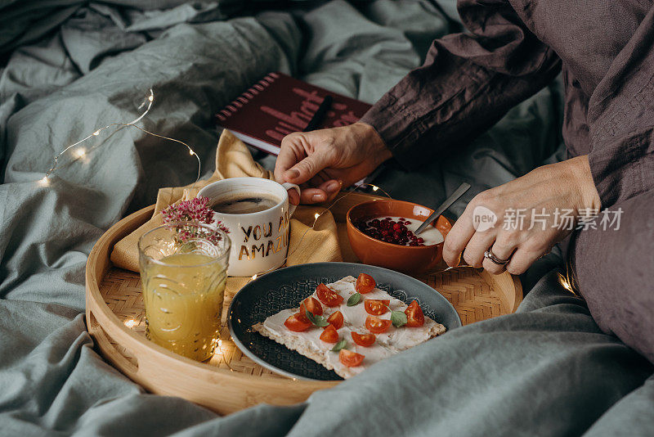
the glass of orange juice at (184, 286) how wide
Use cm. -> About 6.5 centimeters, judging by the image.
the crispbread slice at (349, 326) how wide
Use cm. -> About 8.2 centimeters, judging by the image.
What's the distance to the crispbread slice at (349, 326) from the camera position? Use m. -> It's 0.711 meters away.
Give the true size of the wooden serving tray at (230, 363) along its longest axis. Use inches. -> I'd guess 14.0 inches.
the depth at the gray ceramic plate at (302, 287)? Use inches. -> Its depth is about 30.5 inches.
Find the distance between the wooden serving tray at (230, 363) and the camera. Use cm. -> 69.3 centimeters, roughly.
